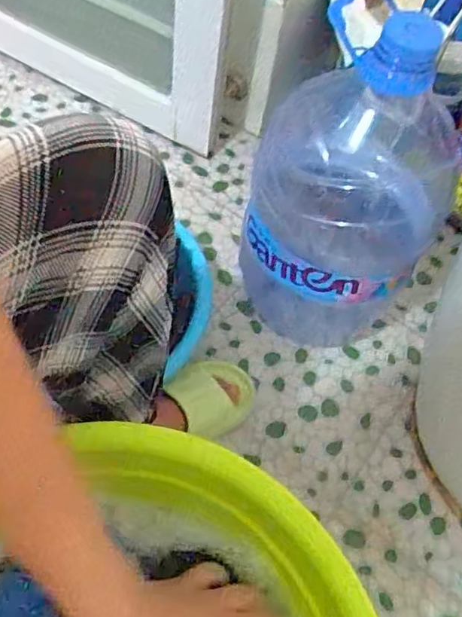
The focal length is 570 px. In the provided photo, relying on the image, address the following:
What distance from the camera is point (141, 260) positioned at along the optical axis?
41.0 centimetres

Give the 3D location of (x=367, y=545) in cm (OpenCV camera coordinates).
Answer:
(17.1, 29.7, 73.4)

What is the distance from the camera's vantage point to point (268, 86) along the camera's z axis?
1043mm

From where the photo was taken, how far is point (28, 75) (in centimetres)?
115.9

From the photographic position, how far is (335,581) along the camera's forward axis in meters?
0.421

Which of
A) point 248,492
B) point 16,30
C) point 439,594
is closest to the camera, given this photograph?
point 248,492

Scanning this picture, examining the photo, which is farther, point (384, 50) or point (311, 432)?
point (311, 432)

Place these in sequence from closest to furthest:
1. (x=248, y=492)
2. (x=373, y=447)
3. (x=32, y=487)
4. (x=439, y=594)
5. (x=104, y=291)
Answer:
(x=32, y=487), (x=104, y=291), (x=248, y=492), (x=439, y=594), (x=373, y=447)

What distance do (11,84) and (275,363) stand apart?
782mm

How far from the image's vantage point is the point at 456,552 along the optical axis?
0.740m

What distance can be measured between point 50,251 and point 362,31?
2.594ft

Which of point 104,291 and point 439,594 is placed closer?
point 104,291

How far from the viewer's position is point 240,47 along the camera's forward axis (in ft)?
3.364

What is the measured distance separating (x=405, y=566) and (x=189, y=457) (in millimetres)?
423

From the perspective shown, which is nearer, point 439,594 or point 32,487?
point 32,487

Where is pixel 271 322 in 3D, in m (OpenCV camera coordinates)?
(0.061, 0.022, 0.882)

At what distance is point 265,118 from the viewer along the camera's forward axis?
1.080m

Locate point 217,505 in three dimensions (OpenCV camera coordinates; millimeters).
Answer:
(-11, 156, 459)

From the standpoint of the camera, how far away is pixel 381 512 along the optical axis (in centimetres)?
75.6

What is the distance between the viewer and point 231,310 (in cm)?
88.9

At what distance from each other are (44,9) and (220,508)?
975 mm

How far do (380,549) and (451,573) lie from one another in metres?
0.090

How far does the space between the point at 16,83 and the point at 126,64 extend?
269mm
